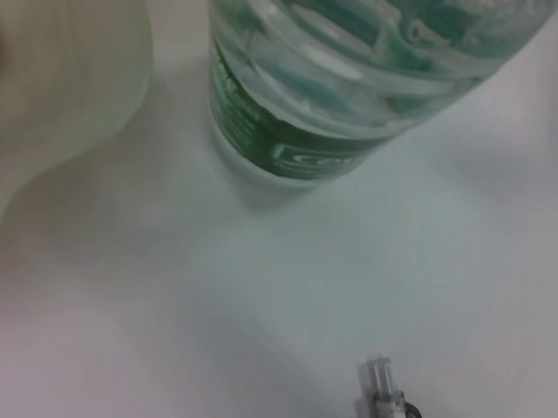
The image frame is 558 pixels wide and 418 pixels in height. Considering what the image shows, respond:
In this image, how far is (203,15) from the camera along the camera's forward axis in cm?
19.7

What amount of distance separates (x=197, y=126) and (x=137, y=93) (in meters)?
0.024

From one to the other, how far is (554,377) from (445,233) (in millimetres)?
66

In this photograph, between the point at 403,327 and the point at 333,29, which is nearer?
the point at 333,29

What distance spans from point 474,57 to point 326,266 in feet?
0.400

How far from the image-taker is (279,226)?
0.192 meters

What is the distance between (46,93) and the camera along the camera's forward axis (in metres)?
0.183

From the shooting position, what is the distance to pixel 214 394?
0.183 m

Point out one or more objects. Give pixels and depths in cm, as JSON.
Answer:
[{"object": "pen", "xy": [381, 387], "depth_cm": 18.8}, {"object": "bottle", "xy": [349, 78], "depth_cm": 8.6}]

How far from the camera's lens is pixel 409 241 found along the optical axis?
196mm

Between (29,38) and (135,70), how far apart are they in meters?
0.039

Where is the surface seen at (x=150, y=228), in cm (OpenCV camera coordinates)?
(-4.3, 0.6, 18.7)

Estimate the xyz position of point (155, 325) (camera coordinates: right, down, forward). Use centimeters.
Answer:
(-4.0, 3.9, 18.3)

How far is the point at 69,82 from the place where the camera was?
18.2cm

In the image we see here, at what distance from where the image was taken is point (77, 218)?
0.605 feet

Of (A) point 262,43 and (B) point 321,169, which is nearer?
(A) point 262,43

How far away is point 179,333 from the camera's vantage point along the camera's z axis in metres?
0.184
